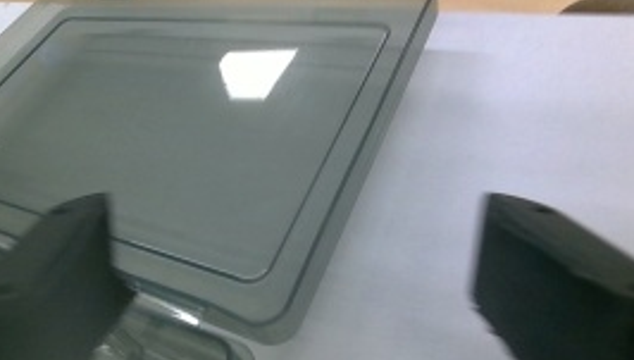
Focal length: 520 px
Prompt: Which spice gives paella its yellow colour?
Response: Saffron

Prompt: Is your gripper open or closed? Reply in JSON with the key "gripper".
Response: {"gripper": "open"}

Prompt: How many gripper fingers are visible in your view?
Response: Two gripper fingers are visible.

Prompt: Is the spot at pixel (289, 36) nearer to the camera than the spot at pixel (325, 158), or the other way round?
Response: the spot at pixel (325, 158)

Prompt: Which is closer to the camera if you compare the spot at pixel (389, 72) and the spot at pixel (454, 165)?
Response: the spot at pixel (454, 165)

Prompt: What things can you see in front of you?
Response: I can see a see-through grey plastic lid or case on a white surface, with dark gripper fingers at the edges.

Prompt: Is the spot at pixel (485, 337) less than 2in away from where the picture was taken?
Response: no

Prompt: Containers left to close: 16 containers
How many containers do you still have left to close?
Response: There are 16 containers left to close.

